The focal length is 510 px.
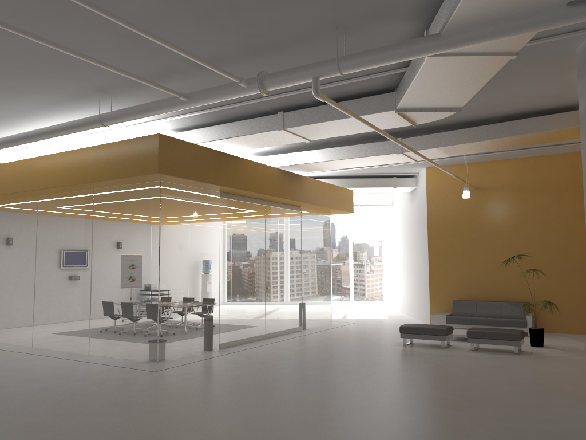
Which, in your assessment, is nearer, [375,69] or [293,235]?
[375,69]

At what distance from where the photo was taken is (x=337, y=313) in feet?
59.2

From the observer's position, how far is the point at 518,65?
23.4ft

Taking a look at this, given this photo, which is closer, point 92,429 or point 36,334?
point 92,429

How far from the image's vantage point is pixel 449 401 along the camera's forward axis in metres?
6.39

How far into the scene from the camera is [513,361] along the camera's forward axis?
8.98m

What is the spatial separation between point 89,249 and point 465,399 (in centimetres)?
749

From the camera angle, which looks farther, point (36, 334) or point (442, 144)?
point (36, 334)

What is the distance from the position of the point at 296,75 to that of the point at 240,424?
13.4 ft

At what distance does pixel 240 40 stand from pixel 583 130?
4.46 metres

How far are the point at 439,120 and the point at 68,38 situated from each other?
668 cm

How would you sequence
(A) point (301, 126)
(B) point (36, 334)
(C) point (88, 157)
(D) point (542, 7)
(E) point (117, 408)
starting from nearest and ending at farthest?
(D) point (542, 7)
(E) point (117, 408)
(A) point (301, 126)
(C) point (88, 157)
(B) point (36, 334)

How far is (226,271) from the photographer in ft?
35.6

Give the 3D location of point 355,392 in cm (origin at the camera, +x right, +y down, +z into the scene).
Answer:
(85, 234, 691)

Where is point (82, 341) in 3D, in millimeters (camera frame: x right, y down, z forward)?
(-4200, 2422, 10108)

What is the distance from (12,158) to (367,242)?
14.4 meters

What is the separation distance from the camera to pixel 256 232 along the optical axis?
38.9ft

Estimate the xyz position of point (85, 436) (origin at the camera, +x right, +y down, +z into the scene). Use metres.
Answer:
(-2.12, 2.21, 5.18)

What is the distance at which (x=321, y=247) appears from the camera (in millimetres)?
14596

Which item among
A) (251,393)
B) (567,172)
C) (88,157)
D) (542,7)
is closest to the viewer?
(542,7)

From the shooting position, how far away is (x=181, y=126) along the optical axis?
33.3 feet

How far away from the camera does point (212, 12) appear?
5596 millimetres

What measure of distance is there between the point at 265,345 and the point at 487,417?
5.95 metres
